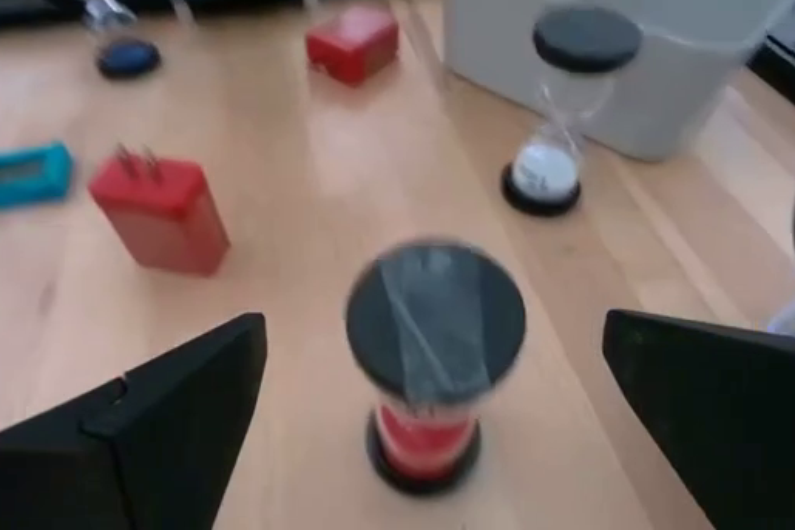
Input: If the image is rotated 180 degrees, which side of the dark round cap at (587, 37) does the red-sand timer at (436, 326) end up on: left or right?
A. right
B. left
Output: A.
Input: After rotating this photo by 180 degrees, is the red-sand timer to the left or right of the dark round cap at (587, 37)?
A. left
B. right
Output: B.
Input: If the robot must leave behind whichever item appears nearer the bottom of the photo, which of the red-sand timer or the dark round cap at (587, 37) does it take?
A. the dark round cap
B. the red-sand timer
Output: A.
